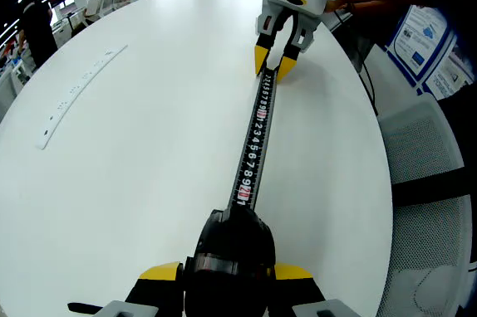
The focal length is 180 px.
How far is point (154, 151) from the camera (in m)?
0.185
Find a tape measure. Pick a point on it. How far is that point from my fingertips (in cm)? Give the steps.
Where the fingertips would meet: pixel (237, 260), depth: about 11.6 cm
Tape measure: pixel (253, 152), depth: about 19.2 cm
Ahead = object depth - fingertip depth = 19.2 - 11.6 = 7.6 cm
Right of the fingertips: about 2.0 cm
Down from the fingertips: about -8.7 cm
Distance = sqrt(ahead^2 + right^2 + down^2) = sqrt(7.6^2 + 2.0^2 + (-8.7)^2) = 11.7 cm
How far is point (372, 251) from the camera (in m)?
0.164
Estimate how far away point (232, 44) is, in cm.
28.3
